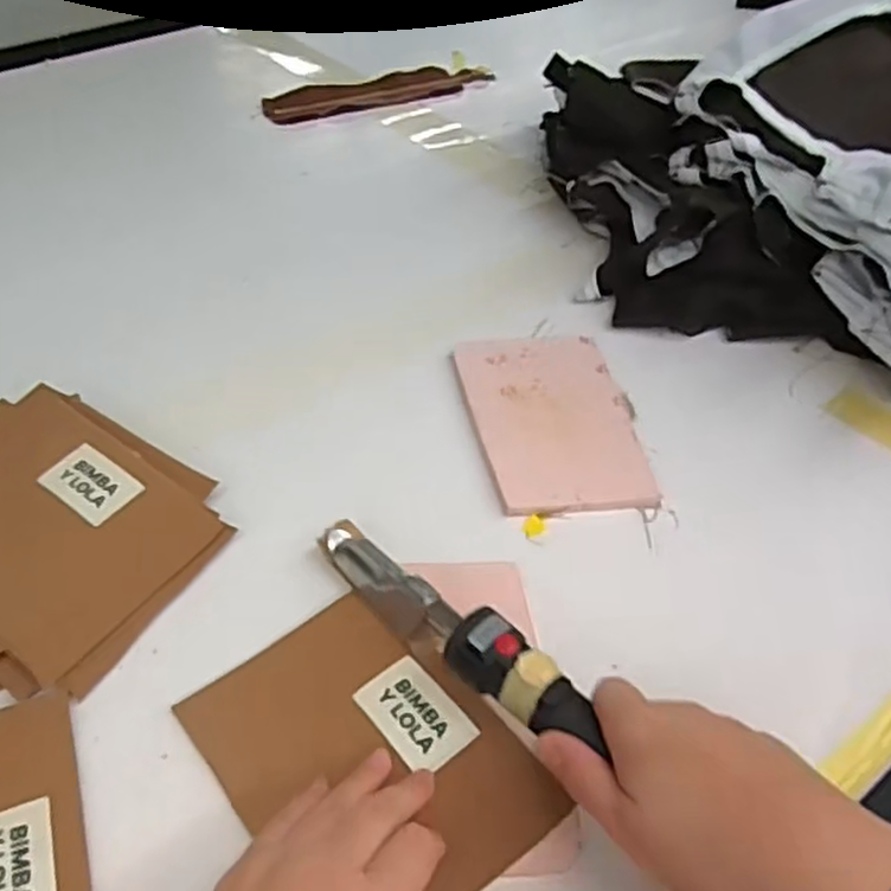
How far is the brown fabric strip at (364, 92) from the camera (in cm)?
106.7
